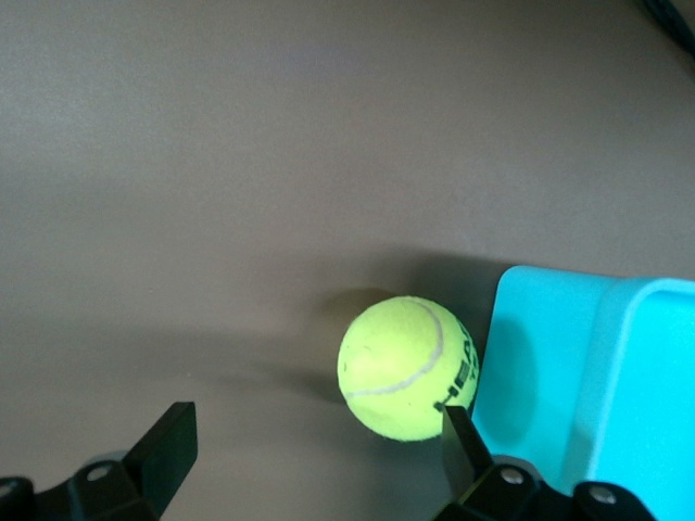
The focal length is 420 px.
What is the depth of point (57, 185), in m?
0.197
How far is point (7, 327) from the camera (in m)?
0.200
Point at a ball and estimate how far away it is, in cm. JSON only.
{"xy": [404, 368], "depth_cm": 17.0}
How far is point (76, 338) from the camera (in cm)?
20.6
